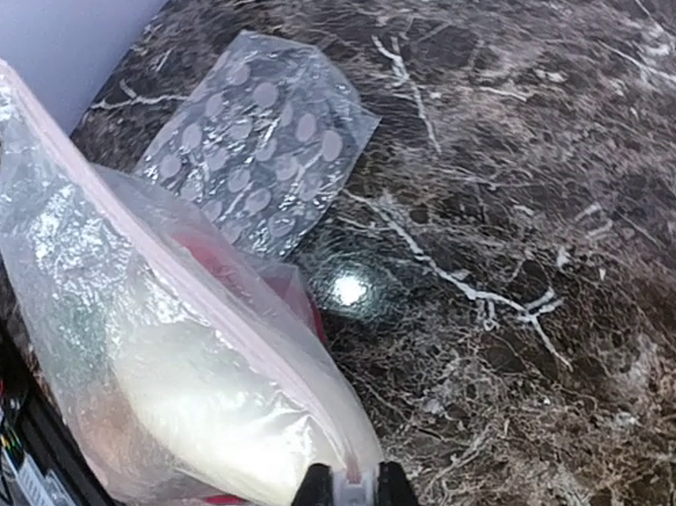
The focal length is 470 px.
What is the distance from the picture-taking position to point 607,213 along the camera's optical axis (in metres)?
0.297

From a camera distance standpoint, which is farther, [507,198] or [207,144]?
[207,144]

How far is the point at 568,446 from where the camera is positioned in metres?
0.257

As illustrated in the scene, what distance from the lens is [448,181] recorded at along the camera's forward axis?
0.358 m

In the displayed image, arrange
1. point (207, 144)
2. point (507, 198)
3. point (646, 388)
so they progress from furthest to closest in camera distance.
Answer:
point (207, 144) > point (507, 198) > point (646, 388)

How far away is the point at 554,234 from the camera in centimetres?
30.9

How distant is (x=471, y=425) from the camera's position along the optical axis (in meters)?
0.289

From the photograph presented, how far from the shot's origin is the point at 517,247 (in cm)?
31.7

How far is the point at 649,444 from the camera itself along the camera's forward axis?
9.23 inches

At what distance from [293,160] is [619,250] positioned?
0.925ft

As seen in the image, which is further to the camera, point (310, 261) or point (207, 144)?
point (207, 144)

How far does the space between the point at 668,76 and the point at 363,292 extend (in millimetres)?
320

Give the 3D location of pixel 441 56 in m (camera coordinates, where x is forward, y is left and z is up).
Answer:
(0.404, -0.097, 0.185)

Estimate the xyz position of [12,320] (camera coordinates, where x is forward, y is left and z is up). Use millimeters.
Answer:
(551, 466, -98)

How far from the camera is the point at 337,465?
9.4 centimetres

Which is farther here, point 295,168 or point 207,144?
point 207,144

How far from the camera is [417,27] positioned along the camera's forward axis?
16.92 inches

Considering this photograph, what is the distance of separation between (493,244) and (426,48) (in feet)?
0.700

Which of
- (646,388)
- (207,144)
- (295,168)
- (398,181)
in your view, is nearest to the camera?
(646,388)

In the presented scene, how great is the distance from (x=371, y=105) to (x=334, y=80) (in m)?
0.041

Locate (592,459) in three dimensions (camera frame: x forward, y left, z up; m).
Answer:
(0.248, -0.162, -0.133)

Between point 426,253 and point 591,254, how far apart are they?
12.2cm

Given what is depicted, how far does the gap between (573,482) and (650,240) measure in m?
0.174
